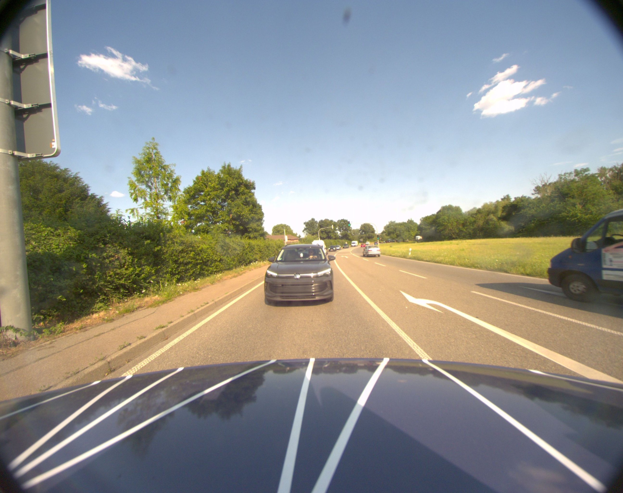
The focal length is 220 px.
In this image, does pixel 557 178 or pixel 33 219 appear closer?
pixel 33 219

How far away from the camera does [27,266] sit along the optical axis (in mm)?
4005

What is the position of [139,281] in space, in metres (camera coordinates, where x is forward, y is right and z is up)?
(6.25, -4.95, -0.93)

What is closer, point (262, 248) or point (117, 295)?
point (117, 295)

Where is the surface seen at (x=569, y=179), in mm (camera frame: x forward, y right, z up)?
(48830, 57338, 15535)

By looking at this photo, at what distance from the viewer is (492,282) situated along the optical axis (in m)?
8.48

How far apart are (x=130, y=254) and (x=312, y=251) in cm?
530

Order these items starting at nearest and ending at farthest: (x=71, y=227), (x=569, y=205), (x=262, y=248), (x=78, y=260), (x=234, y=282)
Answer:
(x=78, y=260)
(x=71, y=227)
(x=234, y=282)
(x=262, y=248)
(x=569, y=205)

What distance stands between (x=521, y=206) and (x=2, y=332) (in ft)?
299

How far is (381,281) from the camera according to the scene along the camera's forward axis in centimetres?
971

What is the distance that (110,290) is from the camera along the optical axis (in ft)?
18.4

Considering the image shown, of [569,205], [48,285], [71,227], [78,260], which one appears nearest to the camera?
[48,285]

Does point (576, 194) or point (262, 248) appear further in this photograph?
point (576, 194)

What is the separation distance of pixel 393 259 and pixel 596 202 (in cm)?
5122

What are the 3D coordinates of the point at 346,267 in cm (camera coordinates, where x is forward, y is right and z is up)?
(1597, 247, -136)

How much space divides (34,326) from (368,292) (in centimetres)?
794

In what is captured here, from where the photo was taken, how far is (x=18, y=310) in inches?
138

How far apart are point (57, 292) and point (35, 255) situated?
812mm

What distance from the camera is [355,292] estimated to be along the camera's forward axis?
24.7ft

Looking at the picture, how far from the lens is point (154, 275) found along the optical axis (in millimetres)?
7222

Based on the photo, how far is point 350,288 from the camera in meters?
8.35

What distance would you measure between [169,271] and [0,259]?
4243 mm

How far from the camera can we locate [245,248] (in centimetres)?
1601
